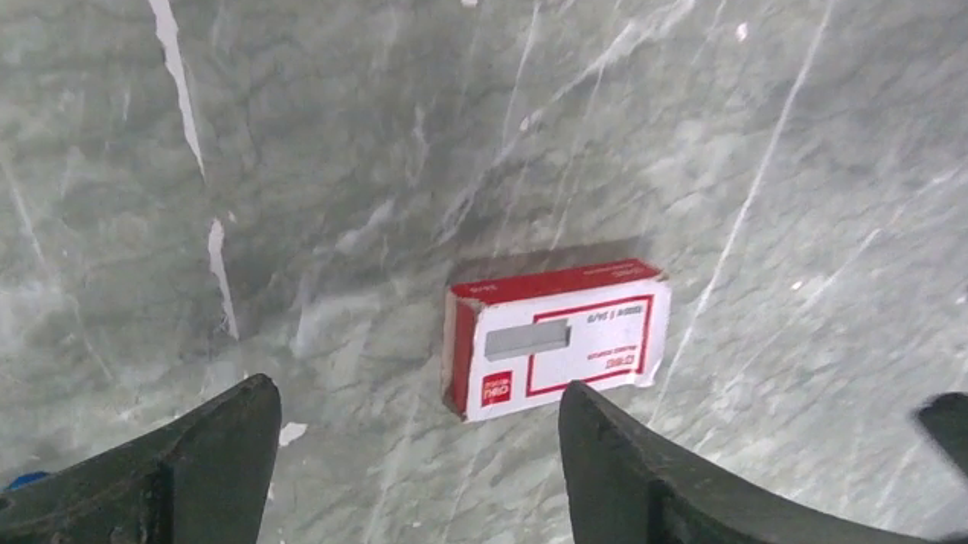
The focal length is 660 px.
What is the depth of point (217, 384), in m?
0.167
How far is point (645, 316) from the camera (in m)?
0.202
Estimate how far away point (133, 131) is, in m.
0.136
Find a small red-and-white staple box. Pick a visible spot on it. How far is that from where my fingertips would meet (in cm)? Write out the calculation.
Where the fingertips would meet: at (416, 388), depth: about 14.9 cm
Small red-and-white staple box: at (555, 328), depth: about 18.8 cm
Ahead = object depth - fingertip depth = 18.8 - 14.9 = 3.9 cm
Right of the fingertips: about 3.8 cm
Down from the fingertips: about -1.2 cm
Total distance = sqrt(ahead^2 + right^2 + down^2) = sqrt(3.9^2 + 3.8^2 + (-1.2)^2) = 5.6 cm
